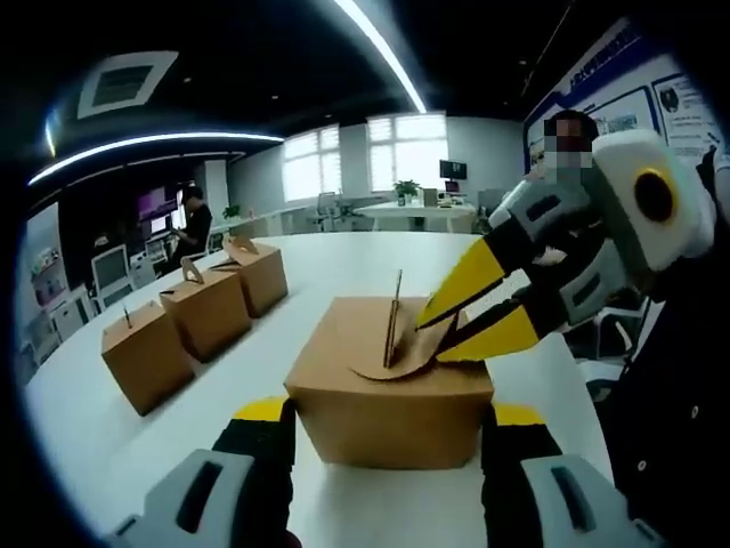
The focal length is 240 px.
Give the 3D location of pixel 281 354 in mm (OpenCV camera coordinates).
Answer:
(-116, 68, 251)

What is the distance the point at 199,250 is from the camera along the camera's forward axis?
69.34 inches

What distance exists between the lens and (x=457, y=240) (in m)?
0.727

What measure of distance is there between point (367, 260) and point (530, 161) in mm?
4506

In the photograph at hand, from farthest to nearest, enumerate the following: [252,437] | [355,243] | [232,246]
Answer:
[355,243]
[232,246]
[252,437]

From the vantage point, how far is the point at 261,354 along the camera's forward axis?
0.250 metres

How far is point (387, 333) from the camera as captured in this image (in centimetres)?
11.6

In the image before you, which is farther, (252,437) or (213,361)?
(213,361)

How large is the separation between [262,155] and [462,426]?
6613 millimetres

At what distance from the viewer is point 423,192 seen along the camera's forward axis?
7.179ft

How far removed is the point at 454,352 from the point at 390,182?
196.69 inches

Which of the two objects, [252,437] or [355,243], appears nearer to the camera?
[252,437]

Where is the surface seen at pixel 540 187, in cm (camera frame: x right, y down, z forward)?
(8.0, -5.4, 9.4)

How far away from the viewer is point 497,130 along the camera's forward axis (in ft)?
11.544

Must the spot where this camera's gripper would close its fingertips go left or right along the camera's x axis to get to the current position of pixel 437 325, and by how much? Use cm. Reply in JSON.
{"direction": "right", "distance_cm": 3.2}

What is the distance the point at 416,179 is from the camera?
4392 millimetres

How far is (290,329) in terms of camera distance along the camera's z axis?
0.301 m

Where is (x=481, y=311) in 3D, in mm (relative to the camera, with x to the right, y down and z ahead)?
(138, 23, 316)

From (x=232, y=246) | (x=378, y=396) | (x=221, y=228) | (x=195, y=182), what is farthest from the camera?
(x=195, y=182)

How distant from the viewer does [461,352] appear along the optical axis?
4.09 inches

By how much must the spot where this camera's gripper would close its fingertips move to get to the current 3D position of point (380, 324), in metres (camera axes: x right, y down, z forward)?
(0.001, -0.034, 0.010)

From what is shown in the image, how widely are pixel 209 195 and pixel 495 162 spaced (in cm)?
659.0

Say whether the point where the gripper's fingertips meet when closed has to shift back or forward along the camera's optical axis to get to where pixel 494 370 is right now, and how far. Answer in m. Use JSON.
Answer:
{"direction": "forward", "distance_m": 0.085}

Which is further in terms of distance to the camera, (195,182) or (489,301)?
(195,182)

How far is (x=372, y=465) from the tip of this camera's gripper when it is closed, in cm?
5.9

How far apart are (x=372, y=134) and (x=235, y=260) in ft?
16.684

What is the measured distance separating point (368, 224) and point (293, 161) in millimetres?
2445
